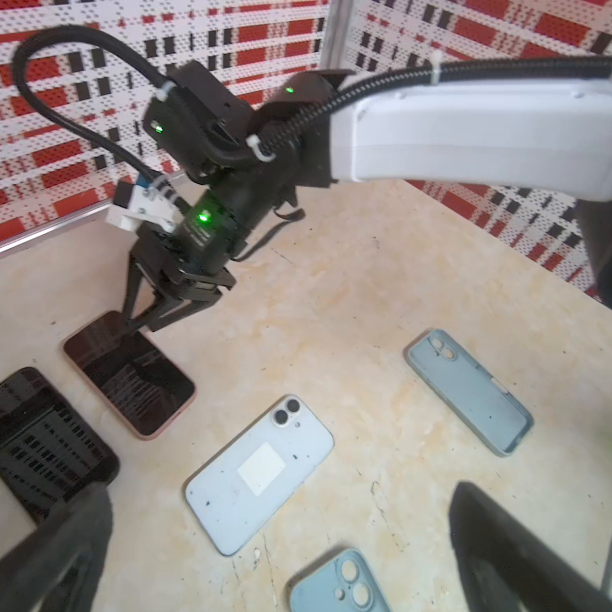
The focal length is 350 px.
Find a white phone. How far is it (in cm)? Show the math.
Position in the image: (246, 482)
Endpoints: (202, 525), (319, 421)
Size in the image = √((319 - 202)² + (525 - 421)²) = 157 px
Real size ≈ 14.5 cm
Distance from the camera = focal length × real size / size in the image = 350 × 14.5 / 157 = 32.3 cm
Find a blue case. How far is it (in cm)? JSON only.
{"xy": [484, 403], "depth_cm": 41.8}
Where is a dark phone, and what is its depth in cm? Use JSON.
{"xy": [33, 437], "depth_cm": 32.5}
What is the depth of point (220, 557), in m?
0.300
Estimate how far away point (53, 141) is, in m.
0.485
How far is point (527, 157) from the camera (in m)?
0.198
